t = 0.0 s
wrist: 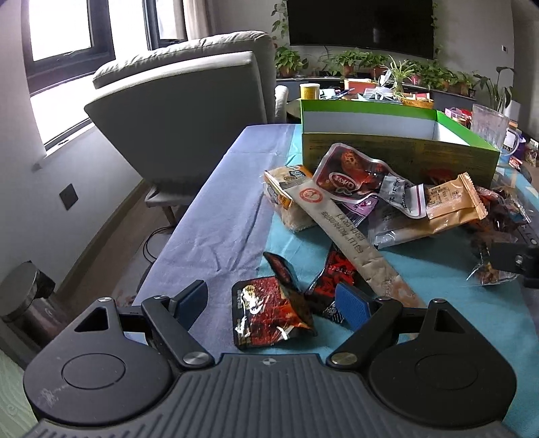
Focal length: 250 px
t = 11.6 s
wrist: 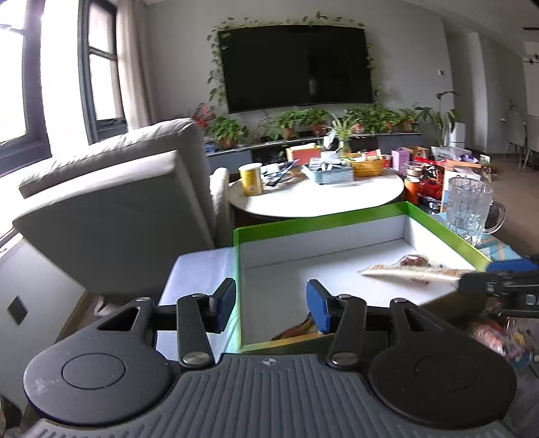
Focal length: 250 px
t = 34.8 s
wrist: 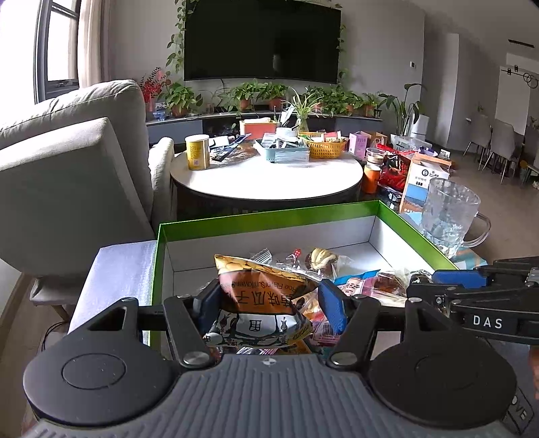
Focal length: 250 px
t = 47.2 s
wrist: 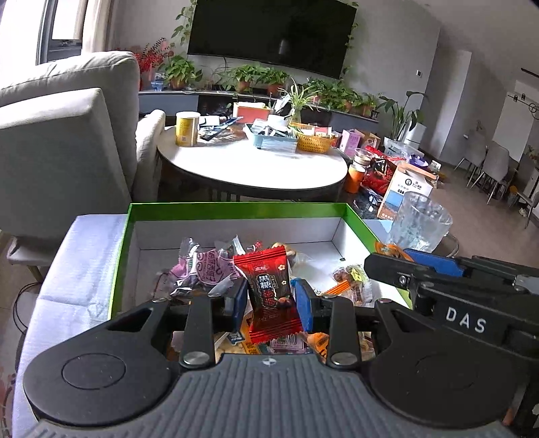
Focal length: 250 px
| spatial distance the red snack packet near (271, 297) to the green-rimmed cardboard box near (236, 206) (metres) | 0.160 |
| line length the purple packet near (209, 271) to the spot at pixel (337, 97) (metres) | 2.595 |
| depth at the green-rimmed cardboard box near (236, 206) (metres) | 0.284 |
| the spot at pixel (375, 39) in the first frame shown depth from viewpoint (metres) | 1.866 |
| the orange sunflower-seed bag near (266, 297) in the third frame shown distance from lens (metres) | 0.133 |
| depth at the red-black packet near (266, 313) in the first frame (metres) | 0.161 |
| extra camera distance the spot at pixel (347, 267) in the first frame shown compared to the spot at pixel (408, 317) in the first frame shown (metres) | 0.091 |
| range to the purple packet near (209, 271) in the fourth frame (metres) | 0.224 |
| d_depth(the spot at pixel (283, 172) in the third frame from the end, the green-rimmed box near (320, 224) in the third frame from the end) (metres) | 0.709 |
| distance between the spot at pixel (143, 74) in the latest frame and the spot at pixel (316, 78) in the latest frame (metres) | 1.697 |
